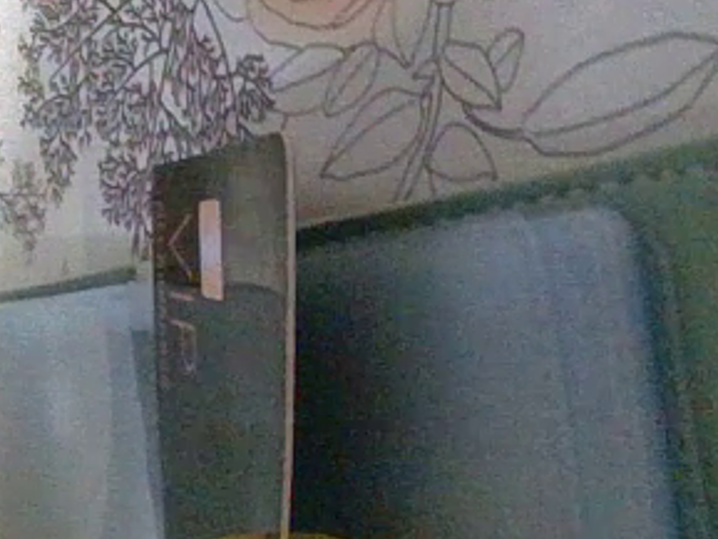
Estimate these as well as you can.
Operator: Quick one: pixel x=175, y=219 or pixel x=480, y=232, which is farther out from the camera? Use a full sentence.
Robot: In this photo, of pixel x=480, y=232 and pixel x=175, y=219, the more distant one is pixel x=175, y=219.
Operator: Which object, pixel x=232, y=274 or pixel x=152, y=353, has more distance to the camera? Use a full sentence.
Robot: Between pixel x=232, y=274 and pixel x=152, y=353, the greater distance from the camera belongs to pixel x=152, y=353.
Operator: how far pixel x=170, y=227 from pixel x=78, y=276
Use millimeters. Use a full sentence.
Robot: The estimated distance from pixel x=78, y=276 to pixel x=170, y=227 is 52 mm.
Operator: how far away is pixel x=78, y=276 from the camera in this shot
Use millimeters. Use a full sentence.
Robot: From where the picture was taken, pixel x=78, y=276 is about 166 mm away.
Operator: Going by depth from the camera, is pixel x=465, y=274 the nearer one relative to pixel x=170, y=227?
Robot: yes
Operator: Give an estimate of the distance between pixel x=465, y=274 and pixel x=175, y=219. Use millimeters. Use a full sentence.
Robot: From pixel x=465, y=274 to pixel x=175, y=219 it is 41 mm.
